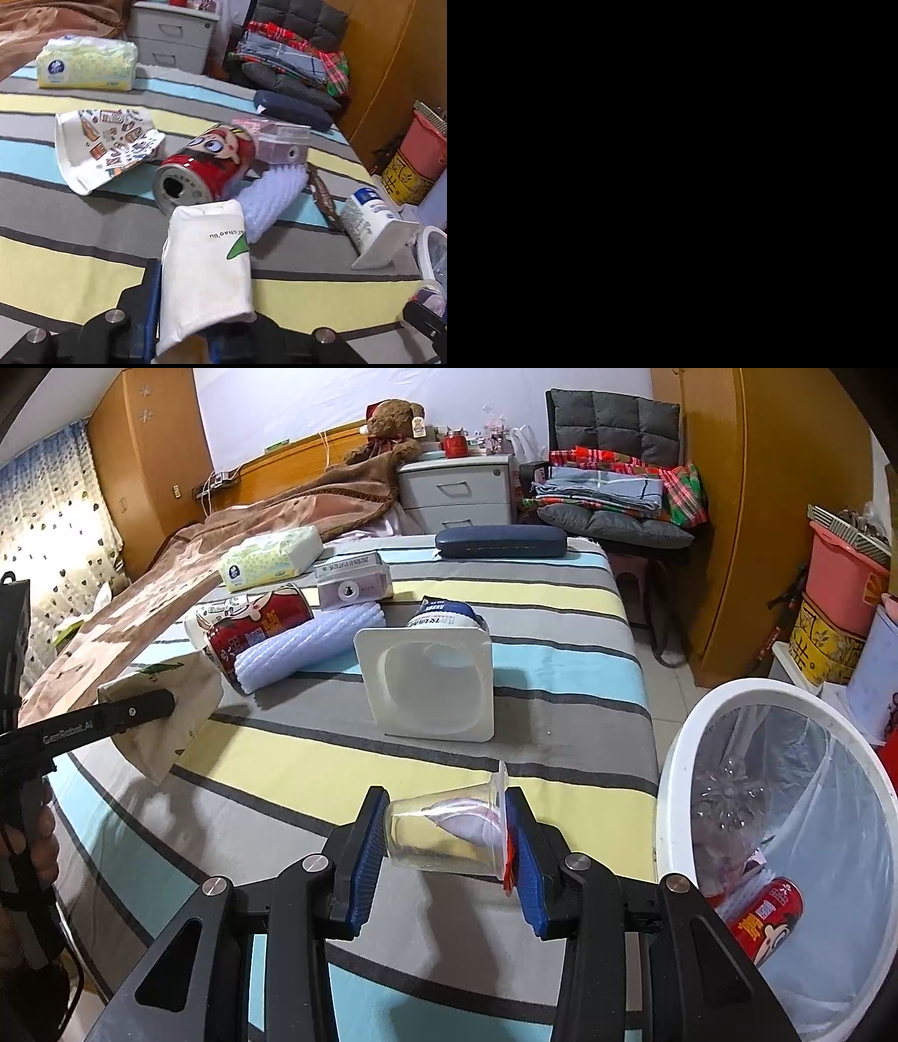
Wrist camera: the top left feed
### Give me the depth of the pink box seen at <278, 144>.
about 22.1 centimetres

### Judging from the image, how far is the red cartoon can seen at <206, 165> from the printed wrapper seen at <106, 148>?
about 9.0 centimetres

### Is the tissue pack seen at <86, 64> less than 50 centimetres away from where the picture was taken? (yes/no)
yes

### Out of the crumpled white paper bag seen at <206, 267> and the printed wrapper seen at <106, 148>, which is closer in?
the crumpled white paper bag

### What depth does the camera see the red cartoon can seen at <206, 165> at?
about 16.3 centimetres

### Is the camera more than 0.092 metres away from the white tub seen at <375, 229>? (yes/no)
yes

